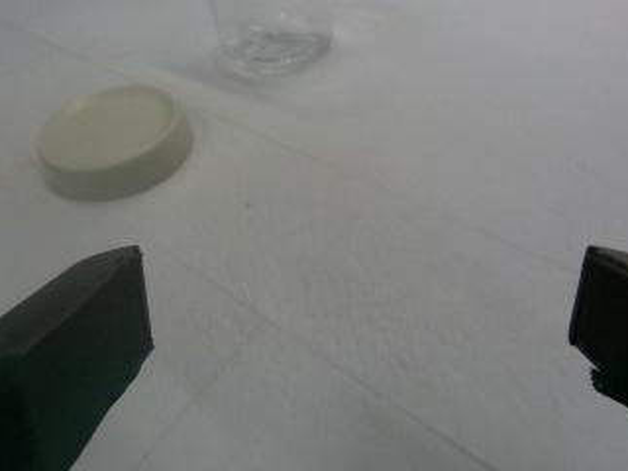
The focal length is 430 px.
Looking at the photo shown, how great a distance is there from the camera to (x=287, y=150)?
250 mm

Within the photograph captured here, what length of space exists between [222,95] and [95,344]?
25.1 cm

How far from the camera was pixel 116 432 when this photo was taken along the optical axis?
0.158 metres

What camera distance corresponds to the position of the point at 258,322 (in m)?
0.182

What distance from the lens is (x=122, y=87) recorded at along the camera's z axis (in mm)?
272

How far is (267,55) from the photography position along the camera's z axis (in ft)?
1.056

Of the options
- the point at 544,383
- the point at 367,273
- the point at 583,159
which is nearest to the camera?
the point at 544,383

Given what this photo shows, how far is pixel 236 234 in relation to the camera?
0.699 feet

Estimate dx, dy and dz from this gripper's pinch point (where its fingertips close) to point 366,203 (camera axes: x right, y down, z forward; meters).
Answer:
(0.017, -0.023, 0.107)

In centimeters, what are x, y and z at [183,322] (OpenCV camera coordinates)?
(-5.6, 3.8, 18.4)

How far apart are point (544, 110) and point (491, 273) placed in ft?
0.428

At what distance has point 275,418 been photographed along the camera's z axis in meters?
0.157

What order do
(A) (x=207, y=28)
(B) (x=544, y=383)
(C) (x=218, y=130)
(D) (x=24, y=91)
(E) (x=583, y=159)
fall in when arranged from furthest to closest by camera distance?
(A) (x=207, y=28) > (D) (x=24, y=91) > (C) (x=218, y=130) > (E) (x=583, y=159) > (B) (x=544, y=383)

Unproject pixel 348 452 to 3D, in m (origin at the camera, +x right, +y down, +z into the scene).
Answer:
(0.012, 0.075, 0.148)

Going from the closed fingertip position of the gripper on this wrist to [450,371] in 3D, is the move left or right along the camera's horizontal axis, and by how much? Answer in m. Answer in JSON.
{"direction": "right", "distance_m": 0.042}

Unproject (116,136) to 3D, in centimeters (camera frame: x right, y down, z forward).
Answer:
(-11.3, -5.7, 24.4)

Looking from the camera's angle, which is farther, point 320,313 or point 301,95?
point 301,95

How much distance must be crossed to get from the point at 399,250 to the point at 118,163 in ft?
0.503

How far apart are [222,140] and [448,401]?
19.0 cm

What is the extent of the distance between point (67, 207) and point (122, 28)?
214mm

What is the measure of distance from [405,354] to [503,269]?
0.200ft

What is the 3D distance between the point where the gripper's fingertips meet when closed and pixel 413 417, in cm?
7.6

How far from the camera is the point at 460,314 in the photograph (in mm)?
176

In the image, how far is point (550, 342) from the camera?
0.166 m

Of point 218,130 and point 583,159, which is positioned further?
point 218,130

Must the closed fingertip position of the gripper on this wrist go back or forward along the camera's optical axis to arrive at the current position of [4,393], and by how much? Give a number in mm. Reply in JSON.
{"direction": "back", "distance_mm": 57}

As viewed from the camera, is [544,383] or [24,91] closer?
[544,383]
